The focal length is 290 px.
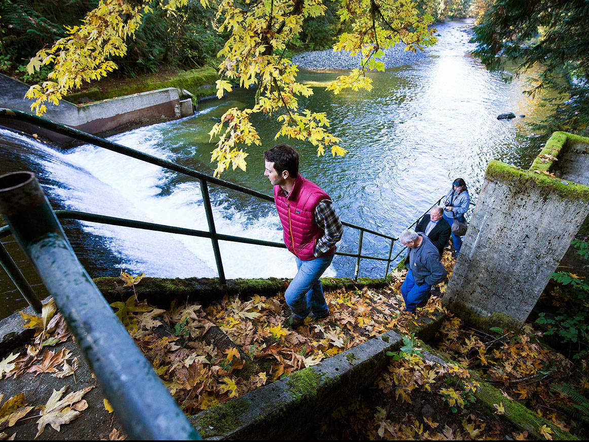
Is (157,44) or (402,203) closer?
(402,203)

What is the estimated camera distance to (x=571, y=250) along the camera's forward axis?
245 inches

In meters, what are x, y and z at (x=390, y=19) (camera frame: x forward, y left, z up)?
(4.24, -1.41, 2.98)

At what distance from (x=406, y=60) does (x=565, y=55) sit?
92.6 ft

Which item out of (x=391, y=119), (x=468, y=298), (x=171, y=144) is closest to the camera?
(x=468, y=298)

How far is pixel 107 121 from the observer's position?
1355 centimetres

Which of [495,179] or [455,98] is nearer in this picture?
[495,179]

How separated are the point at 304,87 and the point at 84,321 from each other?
434 cm

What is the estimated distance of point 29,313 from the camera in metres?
1.80

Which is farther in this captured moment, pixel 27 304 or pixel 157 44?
pixel 157 44

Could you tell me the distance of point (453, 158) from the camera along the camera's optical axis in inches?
525

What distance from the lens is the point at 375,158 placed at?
12.9 m

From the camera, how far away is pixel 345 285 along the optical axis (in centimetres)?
495

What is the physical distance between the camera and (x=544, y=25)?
6.61m

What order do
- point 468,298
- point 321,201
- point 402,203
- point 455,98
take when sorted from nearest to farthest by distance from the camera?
point 321,201 < point 468,298 < point 402,203 < point 455,98

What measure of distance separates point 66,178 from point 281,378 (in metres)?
9.49

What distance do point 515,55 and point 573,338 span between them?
695cm

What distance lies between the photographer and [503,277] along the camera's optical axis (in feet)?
14.9

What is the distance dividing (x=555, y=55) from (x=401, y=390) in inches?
361

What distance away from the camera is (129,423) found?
459 mm

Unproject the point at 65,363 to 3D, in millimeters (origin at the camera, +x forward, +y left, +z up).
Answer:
(1636, 1332, -828)

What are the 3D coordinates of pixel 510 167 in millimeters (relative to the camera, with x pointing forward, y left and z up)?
(3940, -2939, 726)

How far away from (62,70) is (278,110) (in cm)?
1487
